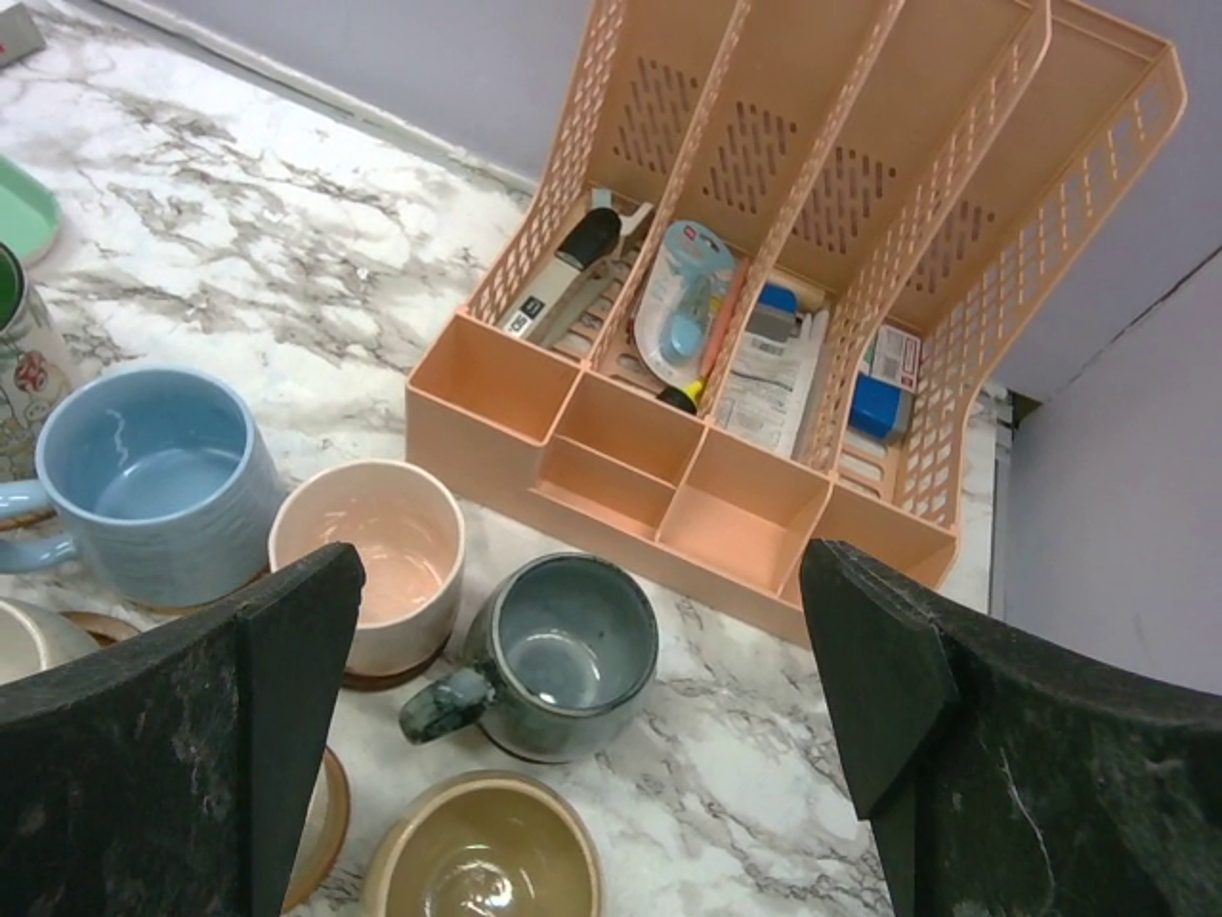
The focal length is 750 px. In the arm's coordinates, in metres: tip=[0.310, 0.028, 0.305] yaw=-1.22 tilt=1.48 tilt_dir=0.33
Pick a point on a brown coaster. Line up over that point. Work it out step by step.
Brown coaster: pixel (325, 858)
Going straight down, the gripper lands at: (481, 770)
Offset right in the image ≈ -0.063 m
Offset up in the image ≈ -0.024 m
Image right, in the arm's axes = (cos(yaw), sin(yaw)) = (cos(-1.22), sin(-1.22)) = (0.344, -0.939)
Image up, in the arm's axes = (-sin(yaw), cos(yaw)) = (0.939, 0.344)
Move = offset right · image right + offset up · image up = -0.063 · (0.344, -0.939) + (-0.024) · (0.939, 0.344) = (-0.044, 0.051) m
Target = tip + move = (0.310, 0.028) + (-0.044, 0.051) = (0.266, 0.079) m
Distance to move = √((-0.044)² + 0.051²) = 0.067 m
Lined up already (within 0.02 m)? 0.067 ≥ 0.02, so no
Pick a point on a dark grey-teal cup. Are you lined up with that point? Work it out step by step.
Dark grey-teal cup: pixel (554, 679)
Going straight down, the gripper lands at: (481, 770)
Offset right in the image ≈ 0.043 m
Offset up in the image ≈ 0.067 m
Image right, in the arm's axes = (cos(yaw), sin(yaw)) = (cos(-1.22), sin(-1.22)) = (0.344, -0.939)
Image up, in the arm's axes = (-sin(yaw), cos(yaw)) = (0.939, 0.344)
Move = offset right · image right + offset up · image up = 0.043 · (0.344, -0.939) + 0.067 · (0.939, 0.344) = (0.078, -0.017) m
Target = tip + move = (0.310, 0.028) + (0.078, -0.017) = (0.388, 0.011) m
Distance to move = √(0.078² + (-0.017)²) = 0.080 m
Lined up (within 0.02 m)? 0.080 ≥ 0.02, so no
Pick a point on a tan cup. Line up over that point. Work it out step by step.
Tan cup: pixel (388, 507)
Going straight down, the gripper lands at: (481, 770)
Offset right in the image ≈ -0.058 m
Offset up in the image ≈ 0.136 m
Image right, in the arm's axes = (cos(yaw), sin(yaw)) = (cos(-1.22), sin(-1.22)) = (0.344, -0.939)
Image up, in the arm's axes = (-sin(yaw), cos(yaw)) = (0.939, 0.344)
Move = offset right · image right + offset up · image up = -0.058 · (0.344, -0.939) + 0.136 · (0.939, 0.344) = (0.108, 0.101) m
Target = tip + move = (0.310, 0.028) + (0.108, 0.101) = (0.418, 0.129) m
Distance to move = √(0.108² + 0.101²) = 0.148 m
Lined up already (within 0.02 m)? 0.148 ≥ 0.02, so no
